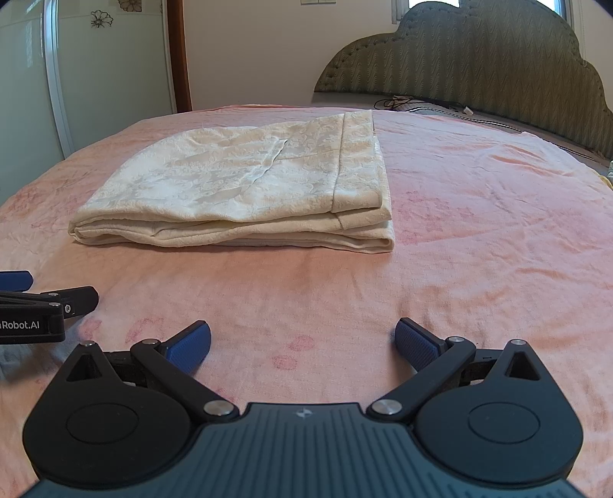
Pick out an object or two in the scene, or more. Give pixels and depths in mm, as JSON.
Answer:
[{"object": "pants", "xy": [245, 192], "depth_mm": 195}]

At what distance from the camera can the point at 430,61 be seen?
1.04m

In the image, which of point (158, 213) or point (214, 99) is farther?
point (214, 99)

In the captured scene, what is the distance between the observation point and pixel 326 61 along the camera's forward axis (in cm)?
117.0

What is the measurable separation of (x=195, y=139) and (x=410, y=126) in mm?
434

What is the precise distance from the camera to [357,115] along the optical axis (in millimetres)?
264

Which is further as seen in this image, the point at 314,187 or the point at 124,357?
the point at 314,187

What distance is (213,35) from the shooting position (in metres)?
1.15

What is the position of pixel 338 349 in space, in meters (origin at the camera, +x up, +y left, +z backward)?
(-0.044, -0.016, -0.135)

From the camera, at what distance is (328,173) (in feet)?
0.66

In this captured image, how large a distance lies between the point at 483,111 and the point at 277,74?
108.4cm

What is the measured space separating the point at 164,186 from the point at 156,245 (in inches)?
2.13

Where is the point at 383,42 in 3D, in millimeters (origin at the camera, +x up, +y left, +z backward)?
(1018, -365, -1038)

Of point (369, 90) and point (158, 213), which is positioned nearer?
point (158, 213)

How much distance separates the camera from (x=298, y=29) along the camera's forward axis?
3.573ft

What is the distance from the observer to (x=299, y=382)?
0.396 ft

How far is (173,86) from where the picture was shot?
51.59 inches

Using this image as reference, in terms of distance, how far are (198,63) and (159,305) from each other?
5.427 ft
